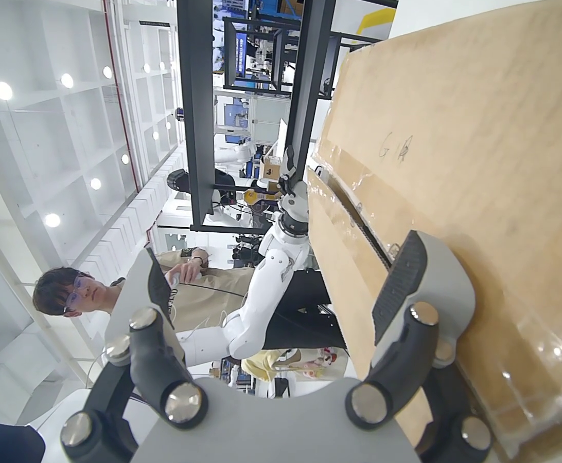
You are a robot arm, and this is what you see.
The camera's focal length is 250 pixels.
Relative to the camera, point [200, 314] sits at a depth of nine hundred ninety-seven millimetres.
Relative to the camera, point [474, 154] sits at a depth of ninety millimetres.
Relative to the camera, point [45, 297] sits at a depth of nine hundred fifty-seven millimetres.
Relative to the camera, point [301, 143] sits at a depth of seven hundred twenty-three millimetres.
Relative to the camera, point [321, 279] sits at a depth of one thousand one hundred twelve millimetres.
